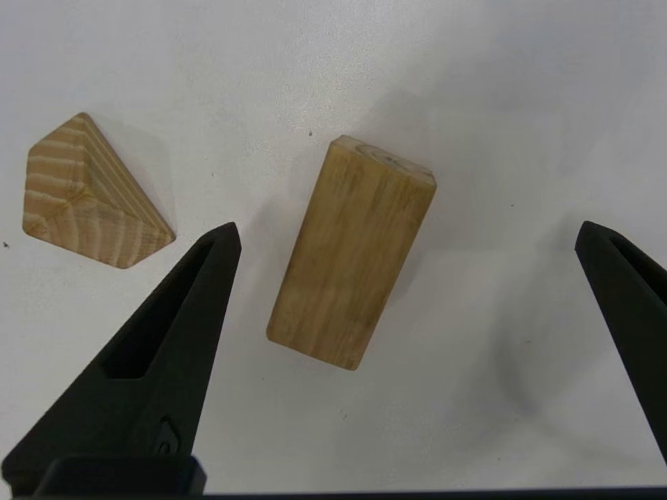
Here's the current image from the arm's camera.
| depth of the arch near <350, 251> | 11.8 cm. |
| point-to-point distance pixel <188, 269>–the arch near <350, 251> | 4.0 cm. |
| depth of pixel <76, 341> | 17.9 cm. |
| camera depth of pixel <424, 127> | 13.4 cm. |
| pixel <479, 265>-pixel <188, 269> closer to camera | Pixel <188, 269>. |
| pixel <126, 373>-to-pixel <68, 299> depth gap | 9.0 cm. |
